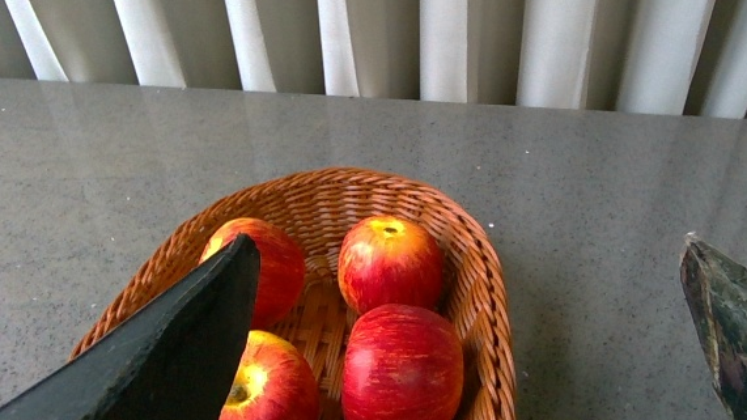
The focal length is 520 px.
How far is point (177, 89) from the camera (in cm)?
75.2
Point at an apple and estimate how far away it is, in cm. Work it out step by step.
Location: (402, 364)
Edge pixels: (343, 373), (462, 382)
Size in the image = sqrt((462 - 343)**2 + (382 - 373)**2) = 119 px
Actual size ~ 6.1 cm
Depth = focal length * actual size / size in the image = 520 * 6.1 / 119 = 26.7 cm
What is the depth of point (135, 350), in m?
0.068
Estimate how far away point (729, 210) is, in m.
0.507
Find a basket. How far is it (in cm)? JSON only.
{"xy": [315, 204], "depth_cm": 43.1}
